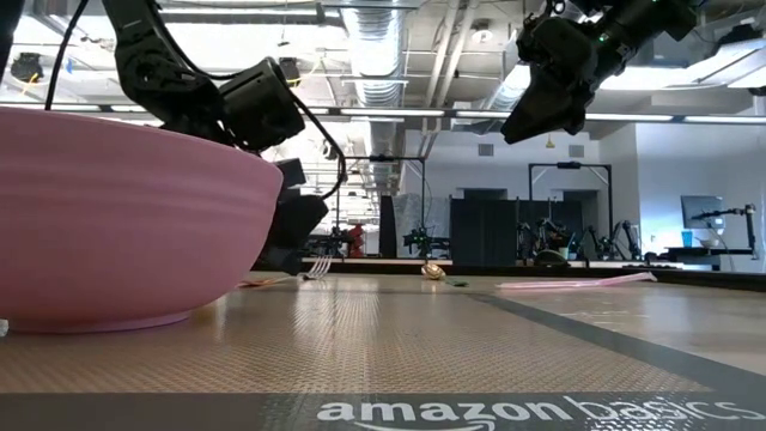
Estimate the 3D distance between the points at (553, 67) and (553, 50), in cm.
4.1
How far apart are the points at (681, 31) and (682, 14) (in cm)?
2.1
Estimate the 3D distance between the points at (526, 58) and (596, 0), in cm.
9.1
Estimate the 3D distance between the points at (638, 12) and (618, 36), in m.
0.029
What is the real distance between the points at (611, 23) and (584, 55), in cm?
9.7
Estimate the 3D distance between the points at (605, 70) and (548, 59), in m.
0.069
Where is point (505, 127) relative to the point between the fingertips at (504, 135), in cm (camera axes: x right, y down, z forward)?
-0.4, -0.6, -1.7
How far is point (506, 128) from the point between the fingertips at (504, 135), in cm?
1.8
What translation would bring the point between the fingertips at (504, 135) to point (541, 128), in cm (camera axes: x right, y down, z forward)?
4.3, -0.8, -0.2
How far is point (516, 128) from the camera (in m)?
0.439
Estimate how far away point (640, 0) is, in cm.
39.9
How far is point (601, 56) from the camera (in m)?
0.409
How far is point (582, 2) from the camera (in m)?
0.434
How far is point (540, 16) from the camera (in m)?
0.425
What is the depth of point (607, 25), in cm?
40.8
